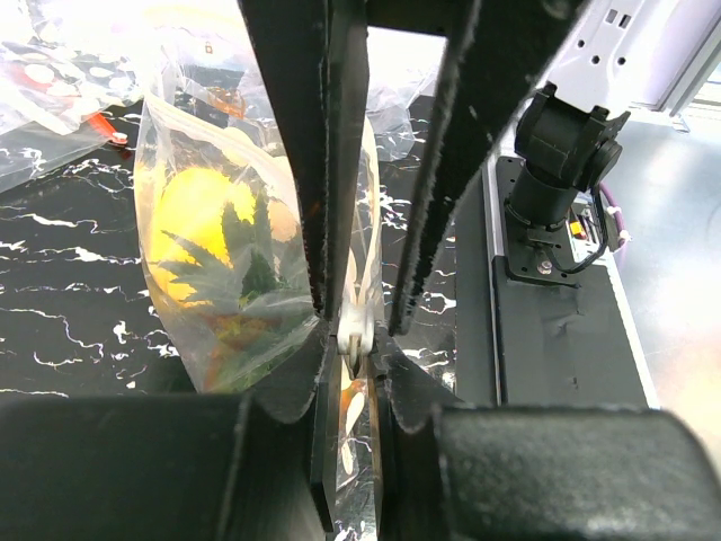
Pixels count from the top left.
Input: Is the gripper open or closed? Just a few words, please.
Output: Nearly closed, around a small zipper pull.
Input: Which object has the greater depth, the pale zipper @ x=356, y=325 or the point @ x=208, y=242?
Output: The point @ x=208, y=242
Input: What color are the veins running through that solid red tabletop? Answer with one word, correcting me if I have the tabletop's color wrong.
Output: Black
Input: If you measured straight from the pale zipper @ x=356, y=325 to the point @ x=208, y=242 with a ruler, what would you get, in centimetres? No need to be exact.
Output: Approximately 8cm
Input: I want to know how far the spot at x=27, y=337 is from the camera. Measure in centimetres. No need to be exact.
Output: Approximately 36cm
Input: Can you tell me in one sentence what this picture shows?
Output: A dark robot gripper reaches toward the zipper of a clear plastic bag with yellow and green things inside, on a marble-patterned surface, with another piece of black robotic equipment at the right.
